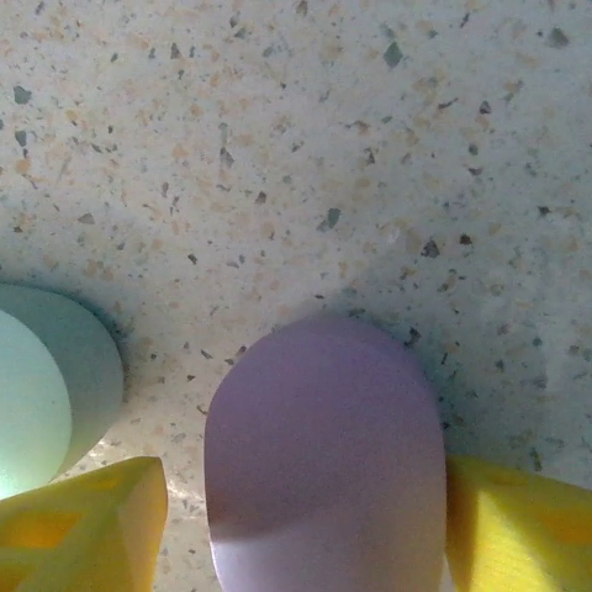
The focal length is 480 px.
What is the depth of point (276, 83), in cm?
9.3
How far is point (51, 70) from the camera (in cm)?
10.1
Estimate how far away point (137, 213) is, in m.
0.103
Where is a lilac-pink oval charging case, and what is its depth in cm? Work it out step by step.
Location: (324, 449)
Opposite edges: (205, 454), (443, 454)
Size in the image = 443 - 205 = 238 px
True size ≈ 3.8 cm
Distance = focal length · true size / size in the image = 480 · 3.8 / 238 = 7.7 cm
